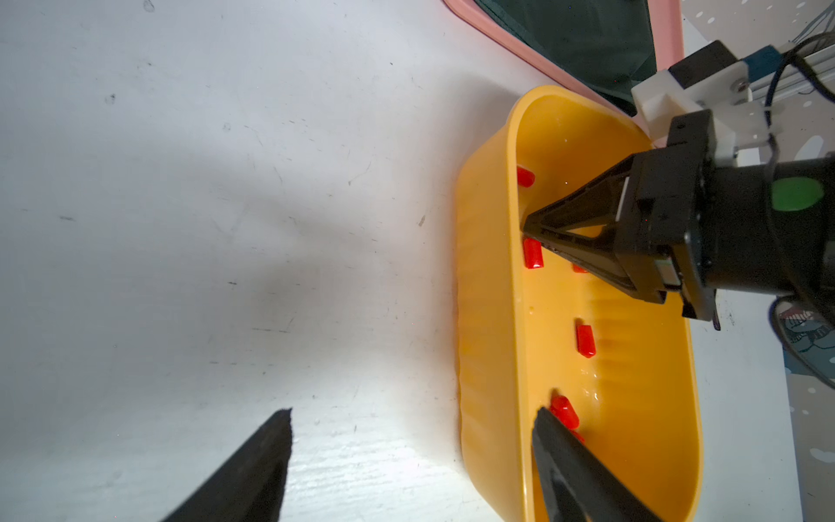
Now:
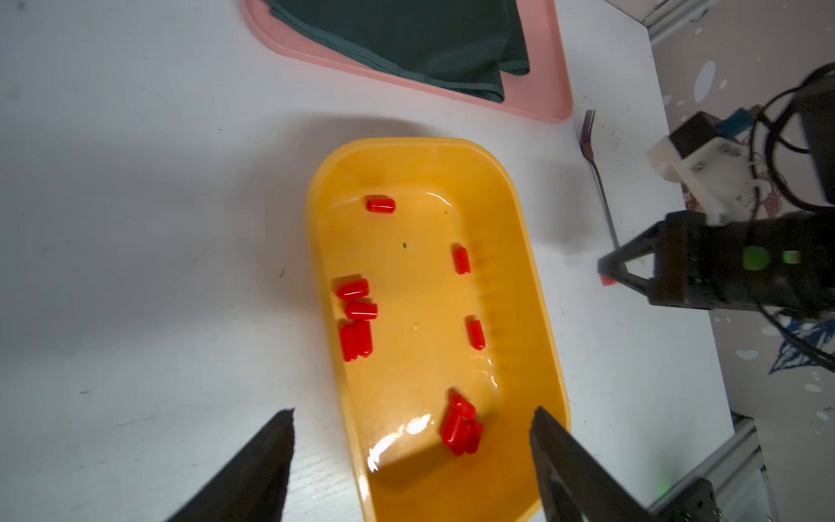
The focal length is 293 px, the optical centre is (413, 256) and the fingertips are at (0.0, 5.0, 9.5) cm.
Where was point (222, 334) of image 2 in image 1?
[361, 266]
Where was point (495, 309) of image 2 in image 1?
[608, 318]
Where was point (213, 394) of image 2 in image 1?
[342, 326]
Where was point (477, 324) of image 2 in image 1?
[588, 329]
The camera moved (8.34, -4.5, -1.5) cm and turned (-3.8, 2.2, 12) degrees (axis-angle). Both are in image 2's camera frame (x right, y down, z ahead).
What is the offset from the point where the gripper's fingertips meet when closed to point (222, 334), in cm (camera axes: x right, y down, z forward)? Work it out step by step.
Same point in image 1: (361, 266)
Lens distortion: small
Without the rotation = (361, 266) rotated by (3.8, -2.2, -12) degrees = (351, 259)
Disparity in x = 351 - 222 = 129 px
Pixels from centre = 351 - 413 = -62 px
Depth = (focal length * move right - pixels from centre * move ahead) / disparity = (293 * 8.34 - (-62) * (-1.5)) / 129 = (2443.62 - 93) / 129 = 2350.62 / 129 = 18.2 cm
Right of the camera ~ -11.9 cm
Down from the camera ~ 4.6 cm
Offset = (right, down, depth) - fingertips = (-11.9, 4.6, 18.2) - (0.0, 5.0, 9.5) = (-11.9, -0.4, 8.7) cm
Is that point where the fingertips would close? no
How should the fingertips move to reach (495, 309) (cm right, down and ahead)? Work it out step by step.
Same point in image 1: (608, 318)
Lens distortion: small
Without the rotation = (608, 318) rotated by (3.8, -2.2, -12) degrees = (597, 258)
Disparity in x = 597 - 495 = 102 px
Pixels from centre = 597 - 413 = 184 px
Depth = (focal length * move right - pixels from centre * move ahead) / disparity = (293 * 8.34 - 184 * (-1.5)) / 102 = (2443.62 - (-276)) / 102 = 2719.62 / 102 = 26.7 cm
Right of the camera ~ 7.4 cm
Down from the camera ~ 4.6 cm
Offset = (right, down, depth) - fingertips = (7.4, 4.6, 26.7) - (0.0, 5.0, 9.5) = (7.4, -0.4, 17.2) cm
Is that point where the fingertips would close? no
